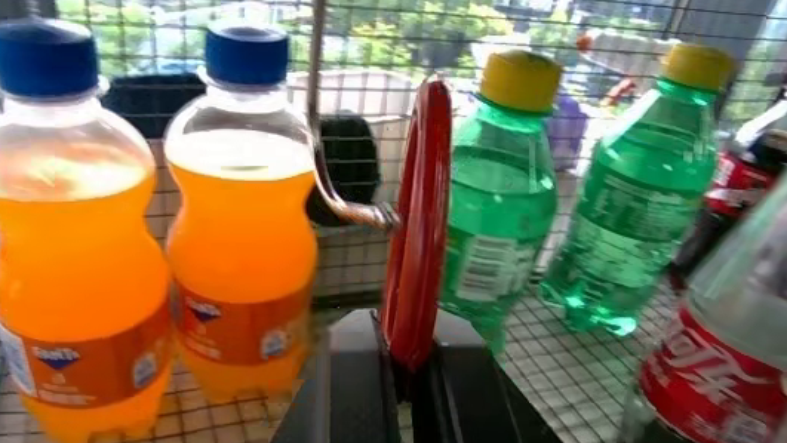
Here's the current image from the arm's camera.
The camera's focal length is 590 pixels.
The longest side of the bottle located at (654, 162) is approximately 17.7 cm.
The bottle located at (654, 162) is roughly 6.2 cm across.
